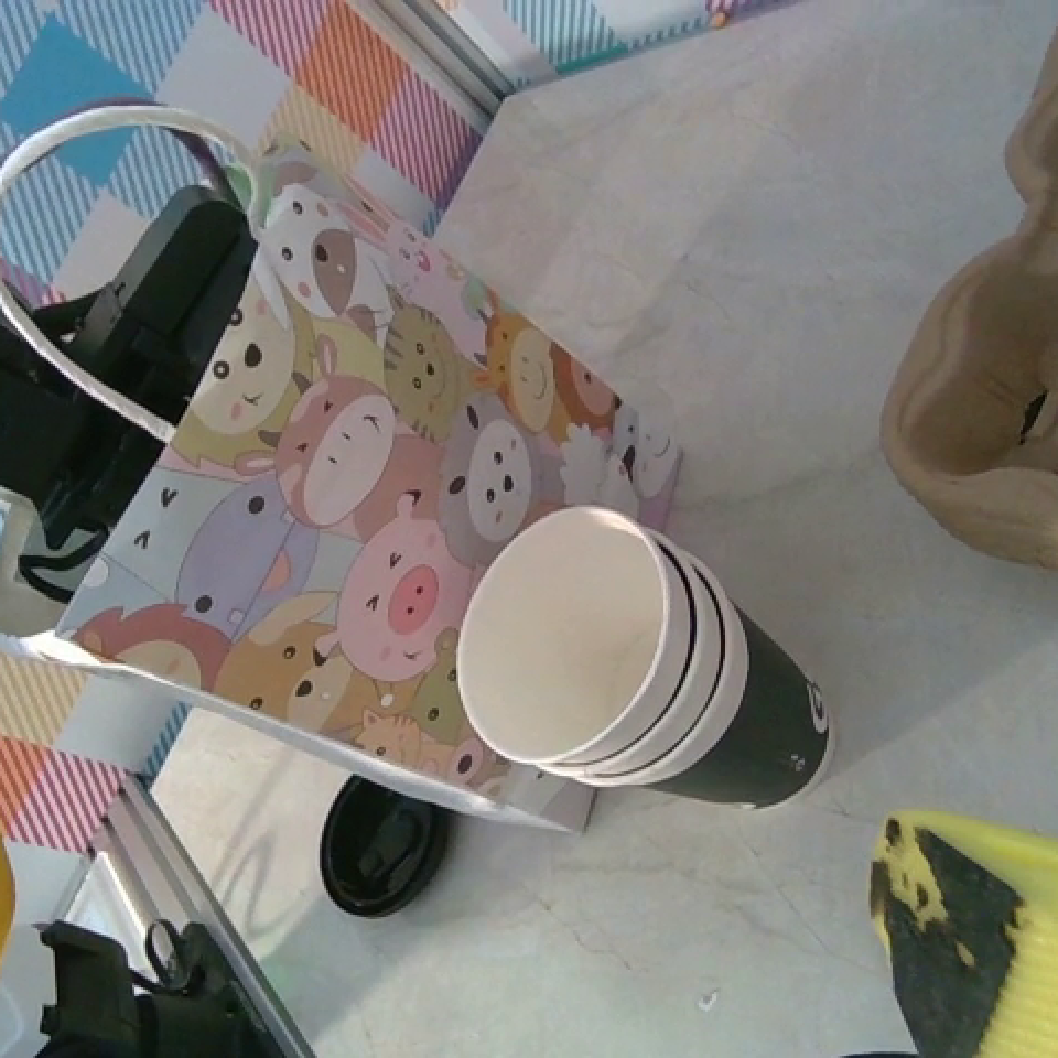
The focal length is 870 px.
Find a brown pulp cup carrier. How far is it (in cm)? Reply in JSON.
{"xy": [1010, 430], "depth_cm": 30.2}
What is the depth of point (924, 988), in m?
0.084
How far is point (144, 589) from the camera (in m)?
0.275
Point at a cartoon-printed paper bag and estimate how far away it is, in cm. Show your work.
Position in the image: (382, 424)
Endpoints: (310, 749), (505, 305)
Apparent span = √((505 − 310)² + (749 − 305)²) = 485 px
Real span ≈ 20.2 cm
Distance from the camera = focal length × real span ÷ apparent span = 870 × 20.2 ÷ 485 = 36.2 cm
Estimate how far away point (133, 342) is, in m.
0.291
